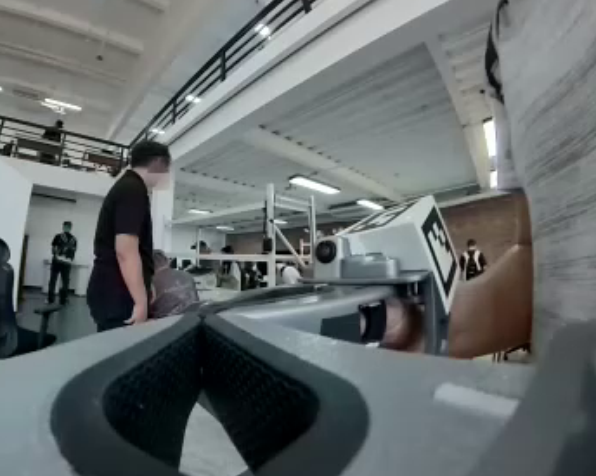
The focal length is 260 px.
The point at [215, 113] has a depth from the camera of 2.4 m.
The point at [302, 106] has a depth from the camera of 2.5 m.
The z-distance from the camera to the point at [134, 66] is 4.9 m.
Of the point at [59, 180] and the point at [61, 111], the one nearer the lens is the point at [59, 180].
From the viewpoint of this photo, the point at [246, 158] is 3.8 m away.
The actual distance between the point at [302, 106] and the point at [68, 78] is close to 7.0 m.
In camera coordinates, the point at [68, 78] has a depth of 4.4 m.
The direct distance between the point at [215, 113] and the point at [59, 180] works out to 3.9 m.
